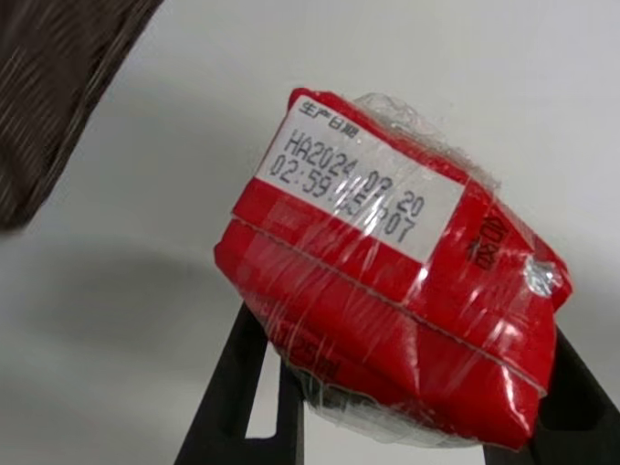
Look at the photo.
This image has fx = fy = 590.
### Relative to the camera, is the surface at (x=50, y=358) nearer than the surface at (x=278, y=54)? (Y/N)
Y

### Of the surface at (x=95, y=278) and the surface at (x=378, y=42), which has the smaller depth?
the surface at (x=95, y=278)

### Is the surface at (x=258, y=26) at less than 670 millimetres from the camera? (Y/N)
Y

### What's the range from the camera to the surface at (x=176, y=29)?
It's roughly 290 millimetres from the lens.

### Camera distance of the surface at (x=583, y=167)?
It's roughly 265 millimetres from the lens.

